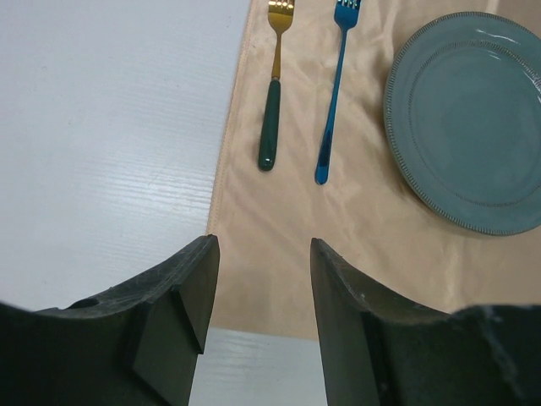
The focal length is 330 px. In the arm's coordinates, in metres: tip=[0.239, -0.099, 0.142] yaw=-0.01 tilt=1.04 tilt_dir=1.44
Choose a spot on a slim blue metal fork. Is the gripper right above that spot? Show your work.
Slim blue metal fork: at (348, 21)
Where the gripper would land: (240, 246)
Error right in the picture: about 0.098 m
Error up in the picture: about 0.215 m
Picture right, in the arm's axes = (cos(yaw), sin(yaw)) = (cos(-0.01), sin(-0.01)) = (1.000, -0.010)
Picture up, in the arm's axes = (-sin(yaw), cos(yaw)) = (0.010, 1.000)
Move = error right * picture right + error up * picture up = 0.098 * (1.000, -0.010) + 0.215 * (0.010, 1.000) = (0.100, 0.214) m
Target = tip + move = (0.239, -0.099) + (0.100, 0.214) = (0.339, 0.115) m
Length of the move = sqrt(0.100^2 + 0.214^2) = 0.236 m
Lined up (within 0.02 m)? 0.236 >= 0.02, so no
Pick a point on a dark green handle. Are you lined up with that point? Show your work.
Dark green handle: at (269, 131)
Where the gripper would land: (240, 246)
Error right in the picture: about 0.021 m
Error up in the picture: about 0.098 m
Picture right, in the arm's axes = (cos(yaw), sin(yaw)) = (cos(-0.01), sin(-0.01)) = (1.000, -0.010)
Picture up, in the arm's axes = (-sin(yaw), cos(yaw)) = (0.010, 1.000)
Move = error right * picture right + error up * picture up = 0.021 * (1.000, -0.010) + 0.098 * (0.010, 1.000) = (0.022, 0.098) m
Target = tip + move = (0.239, -0.099) + (0.022, 0.098) = (0.261, -0.001) m
Length of the move = sqrt(0.022^2 + 0.098^2) = 0.100 m
Lined up (within 0.02 m)? 0.100 >= 0.02, so no
